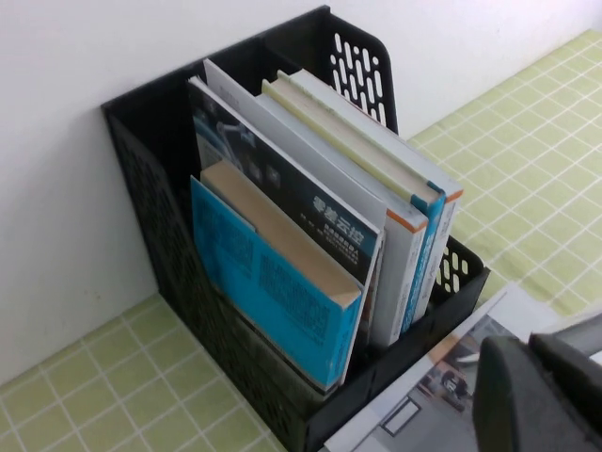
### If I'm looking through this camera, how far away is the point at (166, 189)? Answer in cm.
Looks like 45.6 centimetres.

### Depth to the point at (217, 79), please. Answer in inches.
I'd estimate 18.1 inches.

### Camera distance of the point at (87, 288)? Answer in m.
About 0.607 metres from the camera.

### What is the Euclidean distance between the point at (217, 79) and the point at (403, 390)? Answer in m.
Estimated: 0.345 metres.

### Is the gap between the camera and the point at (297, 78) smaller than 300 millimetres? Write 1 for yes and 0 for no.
0

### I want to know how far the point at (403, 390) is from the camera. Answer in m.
0.572 metres from the camera.

